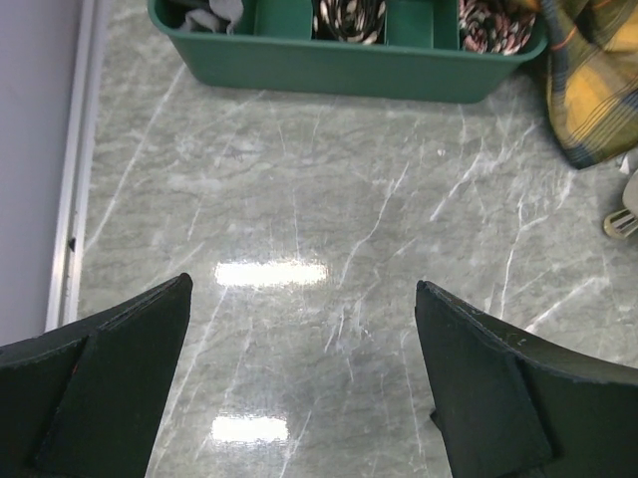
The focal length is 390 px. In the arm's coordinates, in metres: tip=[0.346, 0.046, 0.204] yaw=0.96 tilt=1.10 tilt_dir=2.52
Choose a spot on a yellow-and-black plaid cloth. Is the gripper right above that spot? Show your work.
Yellow-and-black plaid cloth: at (592, 80)
Spot straight below the gripper: (305, 310)
Error right in the picture ≈ 0.246 m
Error up in the picture ≈ 0.199 m
Picture right, in the arm's axes = (cos(yaw), sin(yaw)) = (cos(0.96), sin(0.96)) = (0.574, 0.819)
Picture up, in the arm's axes = (-sin(yaw), cos(yaw)) = (-0.819, 0.574)
Move = error right × picture right + error up × picture up = 0.246 × (0.574, 0.819) + 0.199 × (-0.819, 0.574) = (-0.022, 0.316) m
New position = tip + move = (0.346, 0.046) + (-0.022, 0.316) = (0.324, 0.362) m
Length of the move = √((-0.022)² + 0.316²) = 0.317 m
Lined up (within 0.02 m)? 0.317 ≥ 0.02, so no
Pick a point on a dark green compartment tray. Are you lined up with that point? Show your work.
Dark green compartment tray: at (271, 54)
Spot straight below the gripper: (305, 310)
Error right in the picture ≈ -0.031 m
Error up in the picture ≈ 0.194 m
Picture right, in the arm's axes = (cos(yaw), sin(yaw)) = (cos(0.96), sin(0.96)) = (0.574, 0.819)
Picture up, in the arm's axes = (-sin(yaw), cos(yaw)) = (-0.819, 0.574)
Move = error right × picture right + error up × picture up = -0.031 × (0.574, 0.819) + 0.194 × (-0.819, 0.574) = (-0.177, 0.086) m
New position = tip + move = (0.346, 0.046) + (-0.177, 0.086) = (0.169, 0.132) m
Length of the move = √((-0.177)² + 0.086²) = 0.197 m
Lined up (within 0.02 m)? 0.197 ≥ 0.02, so no
